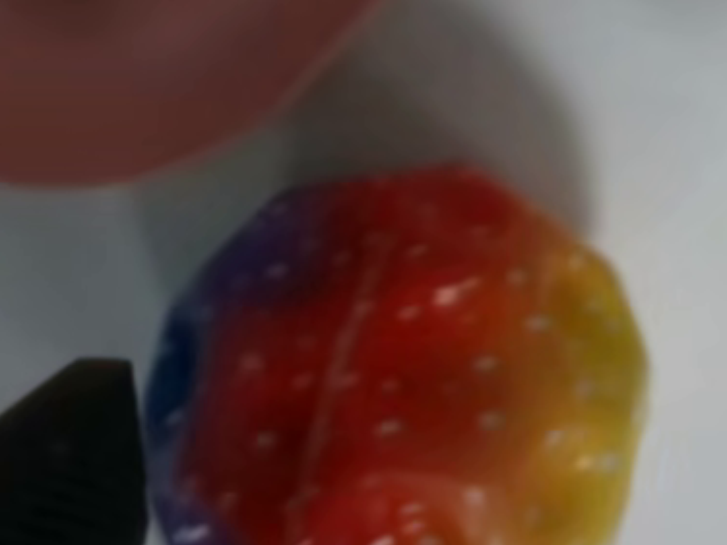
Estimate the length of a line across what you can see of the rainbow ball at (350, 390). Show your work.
Real size ≈ 6.2 cm
Edge pixels: (148, 390), (646, 390)
Size in the image = 646 − 148 = 498 px
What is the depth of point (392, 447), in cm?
12.6
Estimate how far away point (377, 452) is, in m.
0.13
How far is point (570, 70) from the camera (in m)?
0.16
